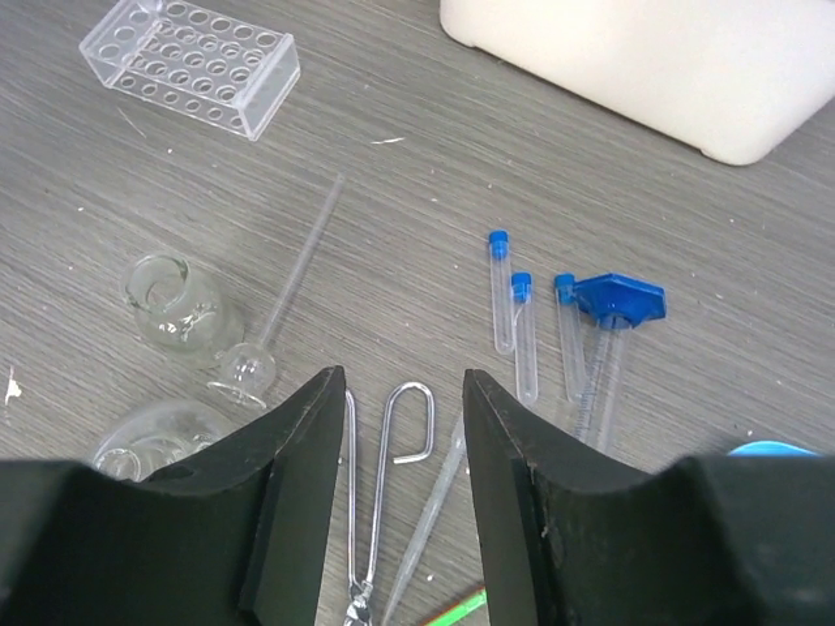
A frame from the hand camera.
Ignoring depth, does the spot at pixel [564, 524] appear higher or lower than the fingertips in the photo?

Lower.

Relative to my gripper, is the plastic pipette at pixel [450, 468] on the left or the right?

Right.

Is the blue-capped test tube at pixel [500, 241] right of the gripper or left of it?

Right.

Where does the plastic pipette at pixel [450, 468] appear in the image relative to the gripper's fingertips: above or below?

Below.

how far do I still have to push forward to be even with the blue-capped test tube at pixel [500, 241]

About 6.9 inches.

